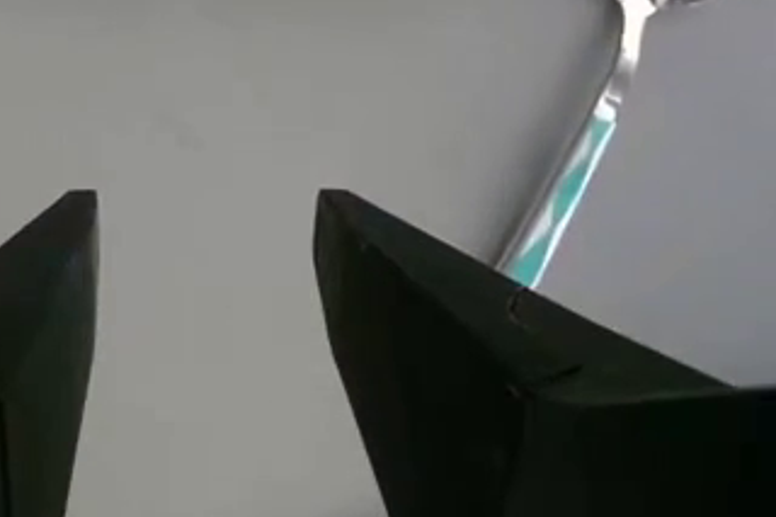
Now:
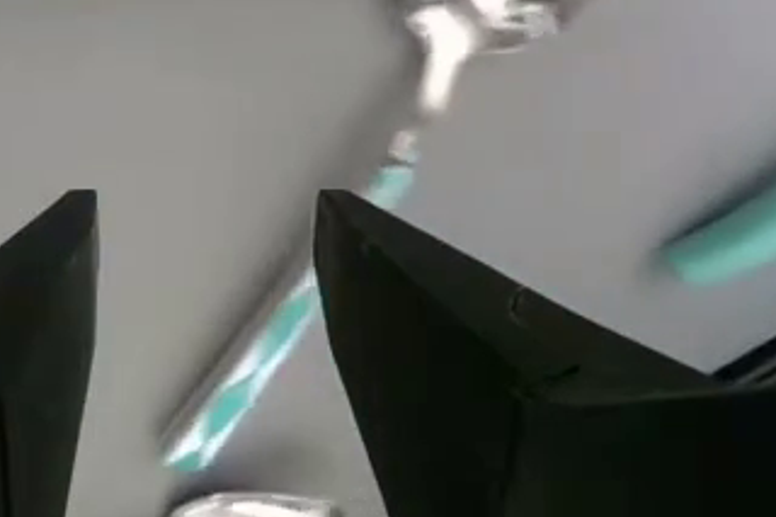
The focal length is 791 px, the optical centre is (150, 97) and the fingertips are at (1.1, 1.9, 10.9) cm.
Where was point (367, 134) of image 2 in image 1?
[577, 88]
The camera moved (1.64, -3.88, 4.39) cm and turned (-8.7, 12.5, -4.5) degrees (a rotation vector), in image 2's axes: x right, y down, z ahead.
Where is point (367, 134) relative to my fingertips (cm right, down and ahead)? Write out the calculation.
In image 1: (577, 88)
Lens distortion: small
Without the rotation = (577, 88) rotated by (8.7, -12.5, 4.5) degrees = (382, -3)
Shift in y = -3 - 134 = -137 px
Pixels from centre = -3 - 97 = -100 px
Depth = (focal length * move down - pixels from centre * move ahead) / shift = (791 * (-3.88) - (-100) * 4.39) / (-137) = (-3069.08 - (-439)) / (-137) = -2630.08 / (-137) = 19.2 cm
Right of the camera = (x - centre x) * depth / focal length = (367 - 150) * 19.2 / 791 = 5.3 cm
Down from the camera = (y - centre y) * depth / focal length = (134 - 97) * 19.2 / 791 = 0.9 cm
Offset = (right, down, depth) - fingertips = (5.3, 0.9, 19.2) - (1.1, 1.9, 10.9) = (4.2, -1.0, 8.3) cm
Between the fingers? no
